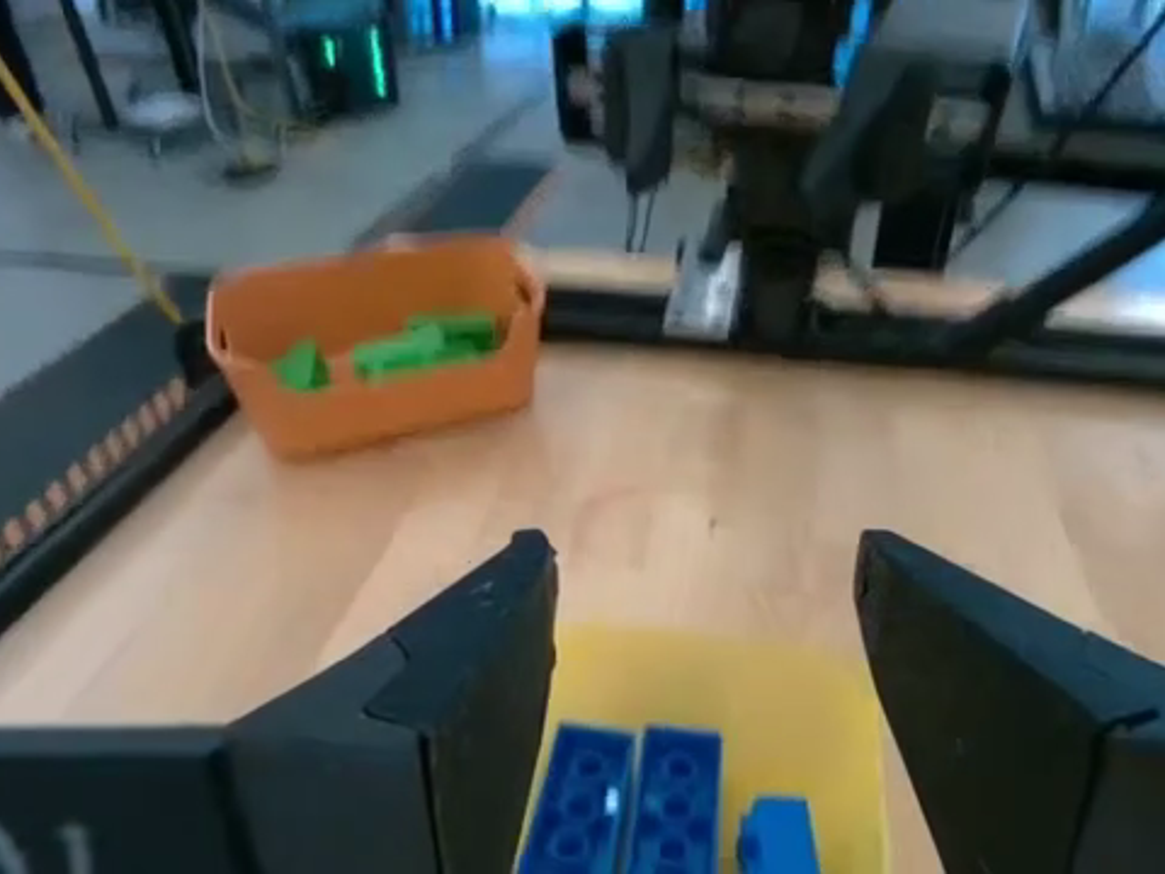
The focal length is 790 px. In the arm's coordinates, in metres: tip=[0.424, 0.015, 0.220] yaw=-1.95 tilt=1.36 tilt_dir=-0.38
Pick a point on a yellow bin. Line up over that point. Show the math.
Yellow bin: pixel (780, 695)
Where the gripper would land: below the picture
Offset right in the picture ~ 0.047 m
Offset up in the picture ~ 0.122 m
Picture right, in the arm's axes = (cos(yaw), sin(yaw)) = (cos(-1.95), sin(-1.95)) = (-0.370, -0.929)
Picture up, in the arm's axes = (-sin(yaw), cos(yaw)) = (0.929, -0.370)
Move = offset right * picture right + offset up * picture up = 0.047 * (-0.370, -0.929) + 0.122 * (0.929, -0.370) = (0.096, -0.089) m
Target = tip + move = (0.424, 0.015) + (0.096, -0.089) = (0.520, -0.074) m
Distance to move = sqrt(0.096**2 + (-0.089)**2) = 0.131 m
Lined up before moving (within 0.02 m)? 0.131 >= 0.02, so no
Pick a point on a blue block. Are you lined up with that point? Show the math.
Blue block: pixel (678, 816)
Where the gripper would land: below the picture
Offset right in the picture ~ 0.007 m
Offset up in the picture ~ 0.086 m
Picture right, in the arm's axes = (cos(yaw), sin(yaw)) = (cos(-1.95), sin(-1.95)) = (-0.370, -0.929)
Picture up, in the arm's axes = (-sin(yaw), cos(yaw)) = (0.929, -0.370)
Move = offset right * picture right + offset up * picture up = 0.007 * (-0.370, -0.929) + 0.086 * (0.929, -0.370) = (0.077, -0.038) m
Target = tip + move = (0.424, 0.015) + (0.077, -0.038) = (0.501, -0.023) m
Distance to move = sqrt(0.077**2 + (-0.038)**2) = 0.086 m
Lined up (within 0.02 m)? 0.086 >= 0.02, so no
